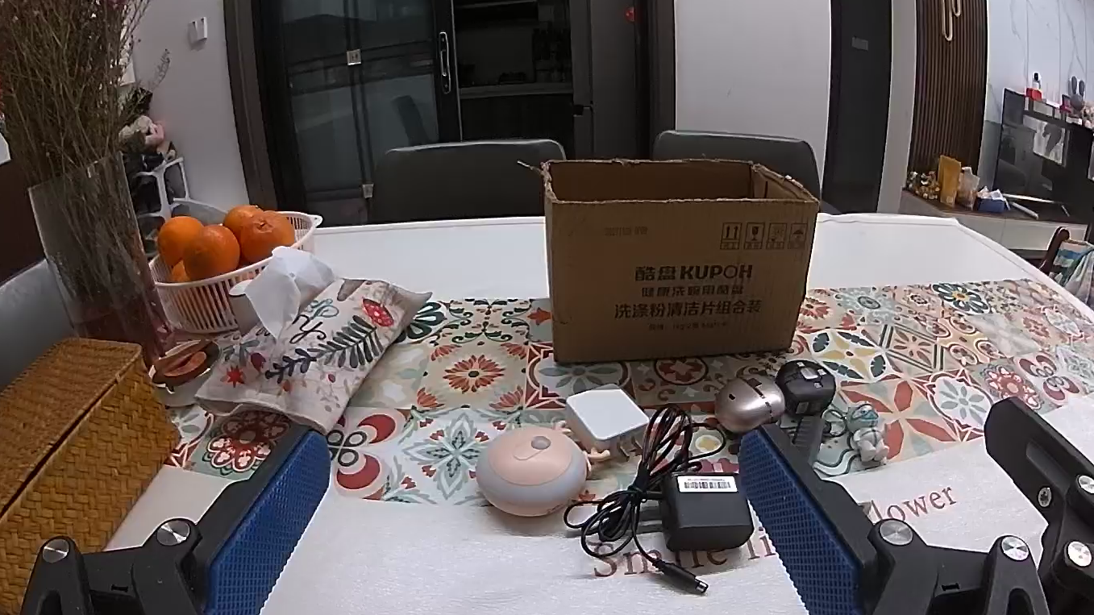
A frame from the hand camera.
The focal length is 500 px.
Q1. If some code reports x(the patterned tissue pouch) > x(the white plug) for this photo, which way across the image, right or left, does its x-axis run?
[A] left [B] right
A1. [A]

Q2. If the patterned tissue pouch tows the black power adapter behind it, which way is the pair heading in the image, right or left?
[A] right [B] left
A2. [B]

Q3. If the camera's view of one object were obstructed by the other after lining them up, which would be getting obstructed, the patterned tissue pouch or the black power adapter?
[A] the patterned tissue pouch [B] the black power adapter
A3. [A]

